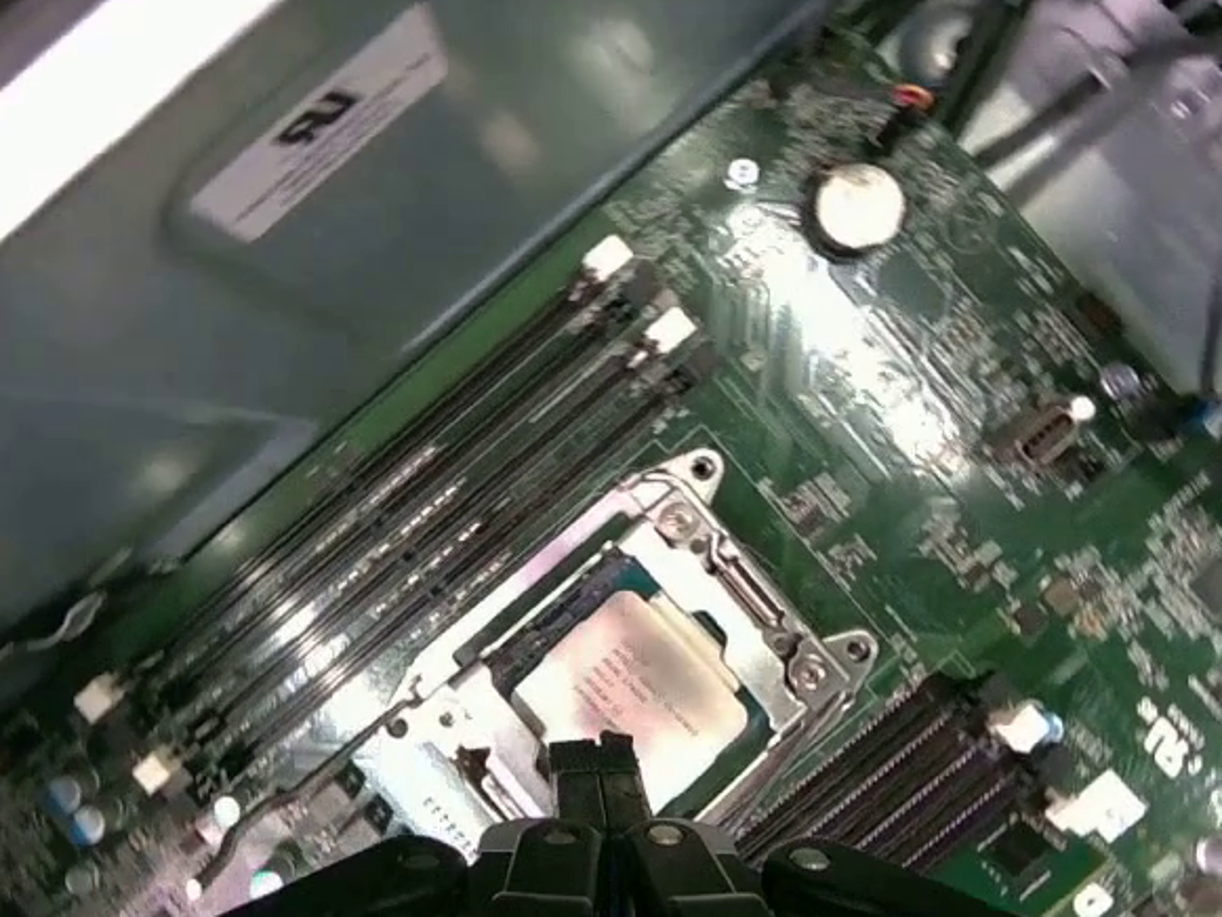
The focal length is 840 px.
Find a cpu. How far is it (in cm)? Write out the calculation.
Pixel: (644, 682)
Edges: (568, 633), (701, 773)
Size in pixels = sqrt((701 - 568)^2 + (773 - 633)^2) = 193 px
Real size ≈ 4.4 cm
Distance from the camera = focal length * real size / size in pixels = 840 * 4.4 / 193 = 19.2 cm
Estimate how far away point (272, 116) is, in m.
0.078
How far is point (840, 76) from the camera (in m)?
0.196
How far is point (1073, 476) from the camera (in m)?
0.193
